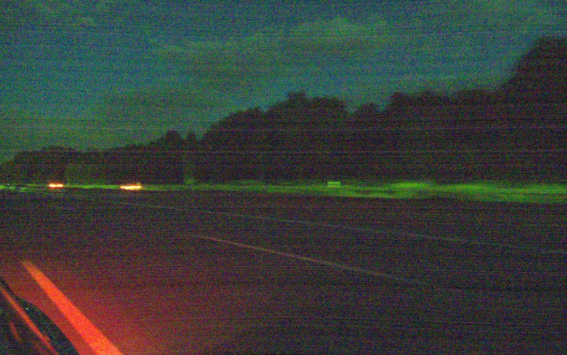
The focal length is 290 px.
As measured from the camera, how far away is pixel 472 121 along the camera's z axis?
42710 mm

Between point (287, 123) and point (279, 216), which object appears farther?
point (287, 123)

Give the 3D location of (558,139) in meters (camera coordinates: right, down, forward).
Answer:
(30.99, -3.96, 32.65)

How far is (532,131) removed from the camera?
34.9m

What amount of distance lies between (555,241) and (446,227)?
222 cm

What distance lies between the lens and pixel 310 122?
6664 cm

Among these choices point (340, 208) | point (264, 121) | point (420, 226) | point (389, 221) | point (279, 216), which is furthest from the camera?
point (264, 121)

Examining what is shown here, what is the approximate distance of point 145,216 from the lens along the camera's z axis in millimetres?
12603

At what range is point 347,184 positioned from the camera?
36184 mm

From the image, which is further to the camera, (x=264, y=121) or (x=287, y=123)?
(x=264, y=121)

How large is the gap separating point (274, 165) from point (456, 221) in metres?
62.5

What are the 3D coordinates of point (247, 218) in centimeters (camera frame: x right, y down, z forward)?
(-122, 158, 1138)

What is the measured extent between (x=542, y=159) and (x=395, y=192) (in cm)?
2115

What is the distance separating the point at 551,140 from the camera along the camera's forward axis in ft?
108

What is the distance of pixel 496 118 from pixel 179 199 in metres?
43.1

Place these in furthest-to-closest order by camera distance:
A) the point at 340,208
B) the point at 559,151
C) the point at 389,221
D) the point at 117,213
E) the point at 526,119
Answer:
the point at 526,119 → the point at 559,151 → the point at 117,213 → the point at 340,208 → the point at 389,221

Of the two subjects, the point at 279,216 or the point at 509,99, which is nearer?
the point at 279,216

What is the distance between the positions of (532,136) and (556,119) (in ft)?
10.8

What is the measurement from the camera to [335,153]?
68294 millimetres

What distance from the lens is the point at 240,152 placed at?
78.9 m

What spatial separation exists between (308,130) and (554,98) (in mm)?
39062

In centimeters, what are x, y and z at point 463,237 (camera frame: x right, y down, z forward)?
(452, 145, 722)

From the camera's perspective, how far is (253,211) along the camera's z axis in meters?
13.5
